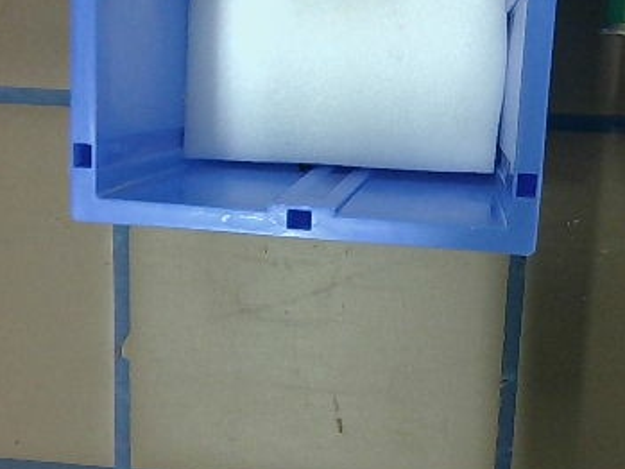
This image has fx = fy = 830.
Q: Which is more close to camera, the point at (117, 416) or the point at (76, 179)?
A: the point at (76, 179)
Q: distance camera the point at (391, 231)
(Unit: cm) Roughly is fine.
A: about 35 centimeters
Q: Depth order question: does the point at (142, 213) come after the point at (63, 117) going away from the camera?
A: no
Q: Depth reading at the point at (144, 169), in cm? Roughly is fine.
A: about 41 centimeters
Q: So how far away from us is the point at (196, 247) in this picture, in cm? Roughly is fine.
A: about 51 centimeters
Q: Say how far the point at (142, 213) is from the point at (117, 416). (Unit: cm) Roughly is fine.
A: about 22 centimeters
